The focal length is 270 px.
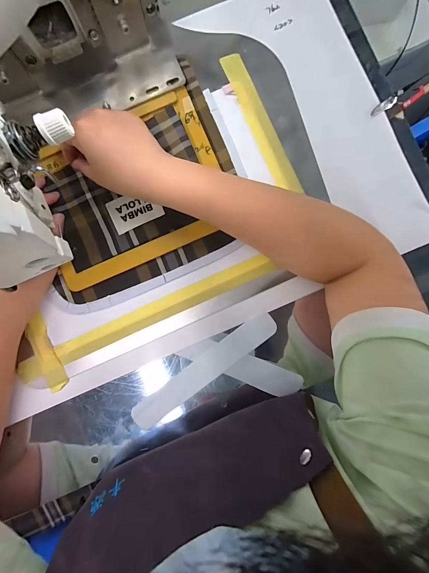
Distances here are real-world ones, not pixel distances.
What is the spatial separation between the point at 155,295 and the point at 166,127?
0.614 feet

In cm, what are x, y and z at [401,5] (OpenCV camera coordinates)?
(29.2, -43.9, 41.6)

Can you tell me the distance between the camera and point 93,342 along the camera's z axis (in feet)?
1.000

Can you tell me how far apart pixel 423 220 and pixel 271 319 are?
21.1cm

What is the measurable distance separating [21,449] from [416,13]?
2.744 feet

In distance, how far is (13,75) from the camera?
26.9 centimetres

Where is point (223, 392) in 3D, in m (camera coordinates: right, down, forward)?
(0.010, 0.121, 0.307)

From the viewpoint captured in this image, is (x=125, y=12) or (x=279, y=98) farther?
(x=279, y=98)

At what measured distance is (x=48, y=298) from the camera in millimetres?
305

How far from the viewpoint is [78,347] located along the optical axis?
0.987ft

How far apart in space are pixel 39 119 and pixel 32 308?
0.667 feet

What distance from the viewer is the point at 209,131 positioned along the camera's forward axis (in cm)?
31.1

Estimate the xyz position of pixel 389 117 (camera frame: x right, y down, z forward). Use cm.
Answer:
(20.4, -19.7, 31.2)

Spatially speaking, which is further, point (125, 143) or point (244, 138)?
point (244, 138)

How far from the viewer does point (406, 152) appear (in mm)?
310

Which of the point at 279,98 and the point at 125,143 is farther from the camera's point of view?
the point at 279,98

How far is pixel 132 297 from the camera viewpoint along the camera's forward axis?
1.012 feet

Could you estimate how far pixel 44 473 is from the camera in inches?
13.35

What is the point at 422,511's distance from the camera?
0.505 ft

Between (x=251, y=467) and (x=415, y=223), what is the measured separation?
31.7cm

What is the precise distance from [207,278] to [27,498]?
33.8cm
